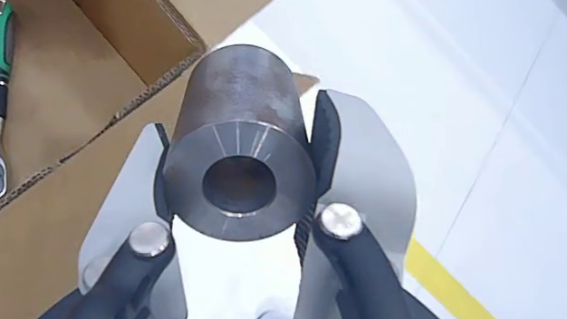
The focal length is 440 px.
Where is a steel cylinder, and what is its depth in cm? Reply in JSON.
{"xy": [240, 172], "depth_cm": 11.7}
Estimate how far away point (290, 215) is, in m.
0.113
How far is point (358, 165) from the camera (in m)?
0.099
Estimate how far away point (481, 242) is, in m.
1.402
